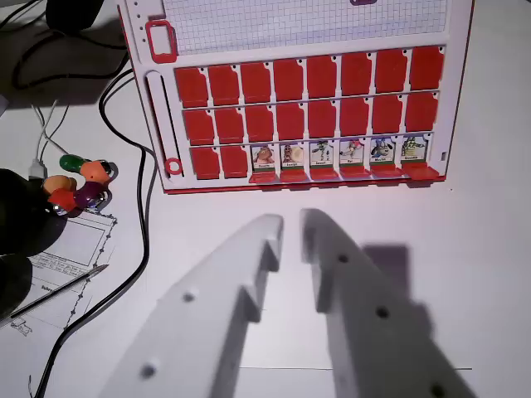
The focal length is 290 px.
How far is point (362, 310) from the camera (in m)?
0.06
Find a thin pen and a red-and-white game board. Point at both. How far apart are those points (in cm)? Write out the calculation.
Thin pen: at (58, 290), depth ≈ 30.6 cm
Red-and-white game board: at (311, 99), depth ≈ 28.2 cm
Offset in the image plane ≈ 33.0 cm
Depth offset = 30.6 - 28.2 = 2.4 cm
Distance = sqrt(offset in the image plane^2 + depth offset^2) = sqrt(33.0^2 + 2.4^2) = 33.1 cm
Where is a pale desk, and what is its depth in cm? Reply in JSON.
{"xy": [490, 249], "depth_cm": 28.5}
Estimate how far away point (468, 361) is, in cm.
25.1
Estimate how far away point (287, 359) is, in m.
0.26
